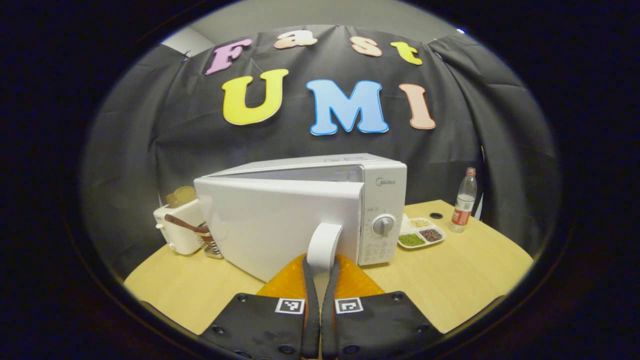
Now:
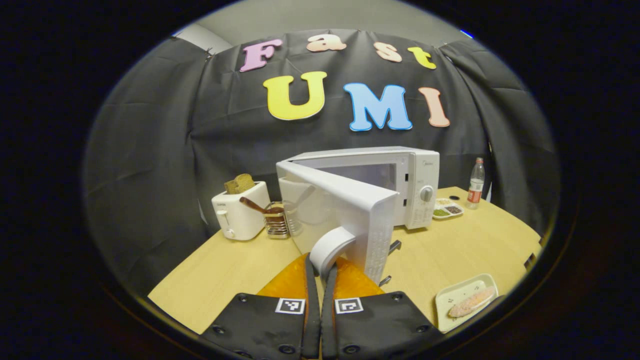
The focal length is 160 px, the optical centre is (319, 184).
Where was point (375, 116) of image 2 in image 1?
[342, 117]
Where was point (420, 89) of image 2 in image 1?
[401, 86]
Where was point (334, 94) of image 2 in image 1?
[296, 94]
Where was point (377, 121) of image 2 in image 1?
[345, 123]
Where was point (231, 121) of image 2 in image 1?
[190, 127]
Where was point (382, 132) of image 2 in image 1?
[350, 136]
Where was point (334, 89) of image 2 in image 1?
[296, 88]
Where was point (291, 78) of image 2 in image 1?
[250, 78]
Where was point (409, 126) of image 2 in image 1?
[384, 128]
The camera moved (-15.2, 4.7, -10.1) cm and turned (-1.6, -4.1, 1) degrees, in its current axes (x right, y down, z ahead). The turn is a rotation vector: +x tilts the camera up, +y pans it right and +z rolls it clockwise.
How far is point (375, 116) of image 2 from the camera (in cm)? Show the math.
Same point in image 1: (342, 117)
Lens distortion: too large to triangulate
Depth ≈ 71.7 cm
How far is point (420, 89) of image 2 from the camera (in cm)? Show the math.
Same point in image 1: (401, 86)
Lens distortion: too large to triangulate
Depth ≈ 65.7 cm
